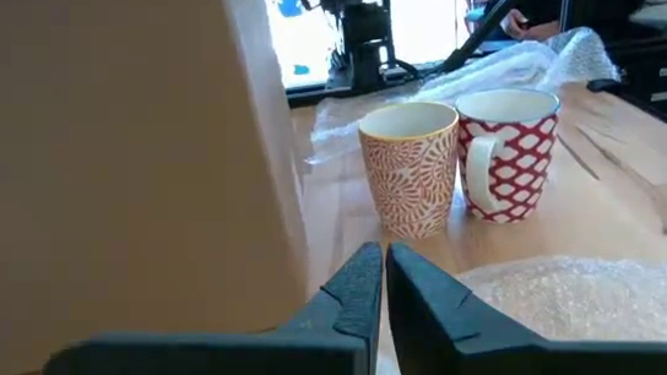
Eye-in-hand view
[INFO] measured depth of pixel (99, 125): 20.4 cm
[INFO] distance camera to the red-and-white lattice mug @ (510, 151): 31.6 cm
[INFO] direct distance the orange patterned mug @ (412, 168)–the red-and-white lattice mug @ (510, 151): 8.2 cm
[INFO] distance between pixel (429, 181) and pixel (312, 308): 27.0 cm
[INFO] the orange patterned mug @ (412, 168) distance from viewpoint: 31.5 cm
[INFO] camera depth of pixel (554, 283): 28.5 cm
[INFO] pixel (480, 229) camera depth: 35.3 cm
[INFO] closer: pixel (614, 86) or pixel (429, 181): pixel (429, 181)
